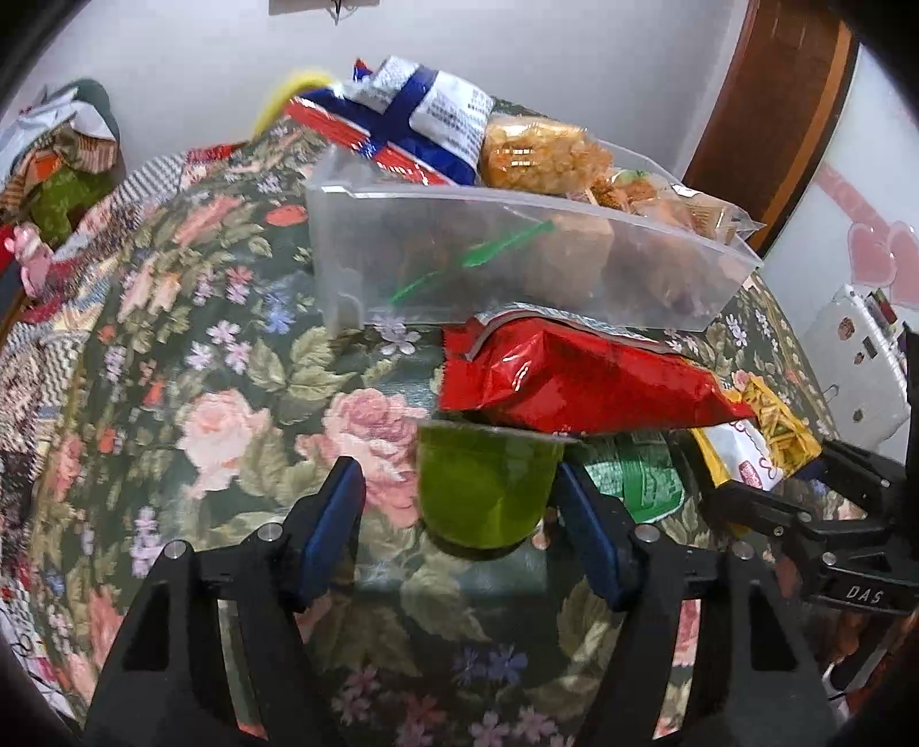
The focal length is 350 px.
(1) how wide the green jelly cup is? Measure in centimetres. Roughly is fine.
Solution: I'd estimate 4 cm.
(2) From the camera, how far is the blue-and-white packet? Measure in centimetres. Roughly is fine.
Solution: I'd say 11 cm.
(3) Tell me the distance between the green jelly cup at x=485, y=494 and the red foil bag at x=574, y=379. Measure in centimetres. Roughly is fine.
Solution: It comes to 4 cm.
